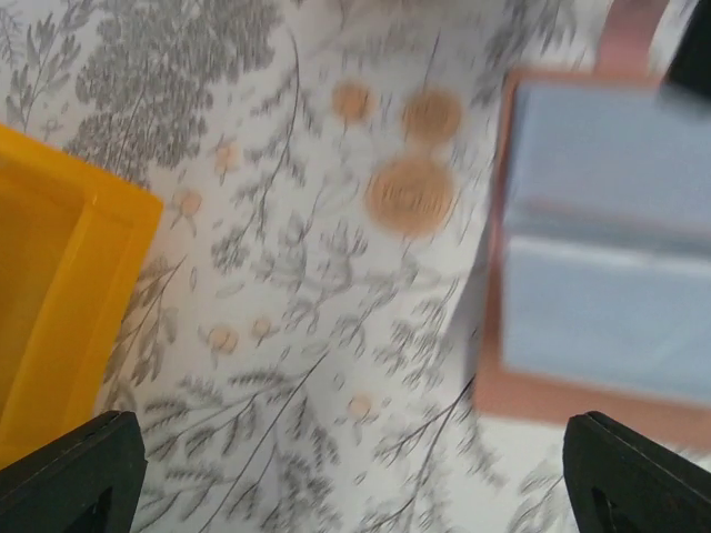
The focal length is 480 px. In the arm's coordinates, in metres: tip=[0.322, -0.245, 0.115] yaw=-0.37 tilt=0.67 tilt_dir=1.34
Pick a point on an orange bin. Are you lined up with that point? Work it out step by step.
Orange bin: pixel (8, 169)
Going straight down, the gripper lands at: (386, 406)
Error right in the image ~ -0.138 m
Error up in the image ~ 0.091 m
Image right, in the arm's axes = (cos(yaw), sin(yaw)) = (cos(-0.37), sin(-0.37)) = (0.932, -0.362)
Image up, in the arm's axes = (-sin(yaw), cos(yaw)) = (0.362, 0.932)
Move = error right * image right + error up * image up = -0.138 * (0.932, -0.362) + 0.091 * (0.362, 0.932) = (-0.096, 0.135) m
Goal = tip + move = (0.322, -0.245) + (-0.096, 0.135) = (0.226, -0.110) m
Length of the move = sqrt((-0.096)**2 + 0.135**2) = 0.166 m
Lined up (within 0.02 m)? 0.166 >= 0.02, so no
